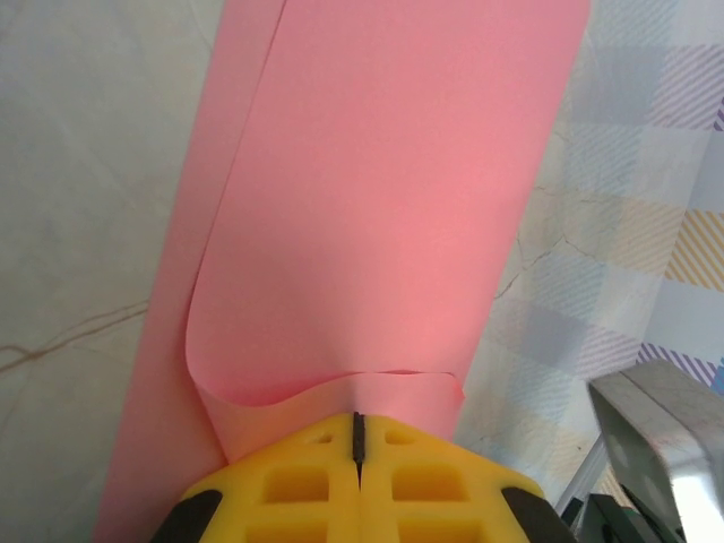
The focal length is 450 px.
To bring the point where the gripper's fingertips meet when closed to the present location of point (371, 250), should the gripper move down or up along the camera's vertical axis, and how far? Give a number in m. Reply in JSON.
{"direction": "up", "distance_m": 0.039}

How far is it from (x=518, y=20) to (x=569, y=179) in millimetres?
75

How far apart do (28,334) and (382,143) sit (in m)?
0.057

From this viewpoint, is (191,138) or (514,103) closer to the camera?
(191,138)

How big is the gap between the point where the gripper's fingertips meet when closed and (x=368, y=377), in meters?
0.014

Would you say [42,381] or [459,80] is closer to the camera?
[42,381]

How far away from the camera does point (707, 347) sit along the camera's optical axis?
52.6 cm

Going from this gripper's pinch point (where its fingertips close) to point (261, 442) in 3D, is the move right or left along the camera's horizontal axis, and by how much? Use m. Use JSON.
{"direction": "left", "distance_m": 0.017}

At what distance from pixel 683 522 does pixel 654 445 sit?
0.021 metres

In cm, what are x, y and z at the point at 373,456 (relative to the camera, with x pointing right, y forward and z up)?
(0.3, 7.2, -3.0)

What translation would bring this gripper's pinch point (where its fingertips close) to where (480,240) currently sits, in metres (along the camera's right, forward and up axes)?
(0.031, 0.022, 0.044)

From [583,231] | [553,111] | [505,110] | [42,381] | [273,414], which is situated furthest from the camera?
[583,231]

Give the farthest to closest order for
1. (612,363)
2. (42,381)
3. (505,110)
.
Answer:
(612,363)
(505,110)
(42,381)

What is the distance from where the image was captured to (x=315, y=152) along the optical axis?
0.066 m

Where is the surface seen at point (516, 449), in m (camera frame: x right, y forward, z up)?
(0.076, 0.209, -0.084)

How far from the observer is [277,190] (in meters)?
0.063

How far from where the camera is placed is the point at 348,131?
0.070m

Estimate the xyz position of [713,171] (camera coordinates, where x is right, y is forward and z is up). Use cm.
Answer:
(40.3, 49.5, 11.5)

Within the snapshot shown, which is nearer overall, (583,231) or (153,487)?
(153,487)

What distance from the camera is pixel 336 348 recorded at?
0.272 ft

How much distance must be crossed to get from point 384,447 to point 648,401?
8.2 centimetres

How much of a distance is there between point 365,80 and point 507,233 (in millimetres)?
73

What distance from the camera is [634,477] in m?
0.129

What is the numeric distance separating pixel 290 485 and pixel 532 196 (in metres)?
0.107

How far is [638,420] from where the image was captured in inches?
4.35

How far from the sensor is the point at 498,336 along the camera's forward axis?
147 mm

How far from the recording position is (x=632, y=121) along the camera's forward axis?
20.0 centimetres
